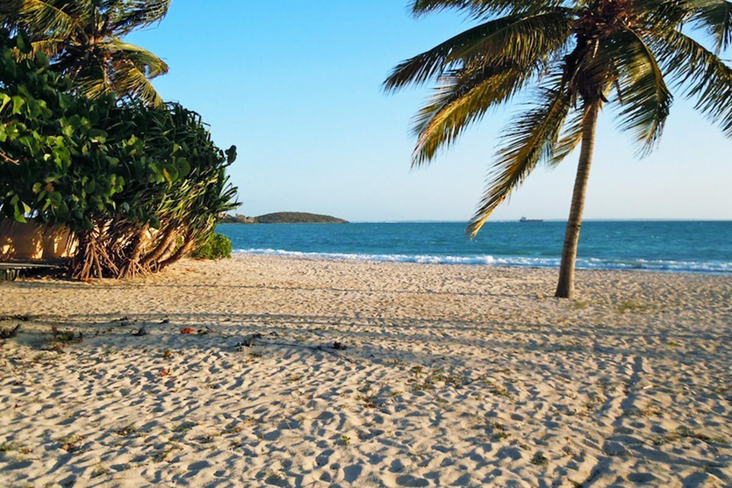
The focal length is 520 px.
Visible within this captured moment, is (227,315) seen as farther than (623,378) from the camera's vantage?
Yes

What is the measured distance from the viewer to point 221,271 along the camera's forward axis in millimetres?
15992

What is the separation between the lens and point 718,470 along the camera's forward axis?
3666 millimetres

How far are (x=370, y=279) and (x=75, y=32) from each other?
10089 mm

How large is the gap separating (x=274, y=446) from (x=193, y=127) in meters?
9.00

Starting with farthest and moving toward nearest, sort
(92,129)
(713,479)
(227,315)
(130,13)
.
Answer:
(130,13) > (227,315) > (92,129) > (713,479)

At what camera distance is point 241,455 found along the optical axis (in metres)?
3.79

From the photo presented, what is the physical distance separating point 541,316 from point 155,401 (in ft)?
22.8

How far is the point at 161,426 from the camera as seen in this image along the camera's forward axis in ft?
14.0

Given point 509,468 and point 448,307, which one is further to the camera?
point 448,307

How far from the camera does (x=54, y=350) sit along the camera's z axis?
249 inches

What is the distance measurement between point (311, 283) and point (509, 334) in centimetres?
695

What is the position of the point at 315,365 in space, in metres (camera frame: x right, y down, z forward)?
(-0.60, 1.42, 6.05)

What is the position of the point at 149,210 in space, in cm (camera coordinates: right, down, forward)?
(-274, -42, 655)

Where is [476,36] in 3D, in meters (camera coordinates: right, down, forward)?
(1.76, -3.33, 8.29)

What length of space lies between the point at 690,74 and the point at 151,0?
13330 millimetres

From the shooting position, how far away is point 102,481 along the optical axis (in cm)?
335

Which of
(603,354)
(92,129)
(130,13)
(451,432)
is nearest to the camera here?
(451,432)

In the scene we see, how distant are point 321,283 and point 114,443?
10144 millimetres

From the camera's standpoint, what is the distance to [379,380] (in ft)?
18.4

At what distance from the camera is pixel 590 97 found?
9.65 m

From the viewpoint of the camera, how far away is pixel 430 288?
1355cm

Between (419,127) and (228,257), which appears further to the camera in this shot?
(228,257)
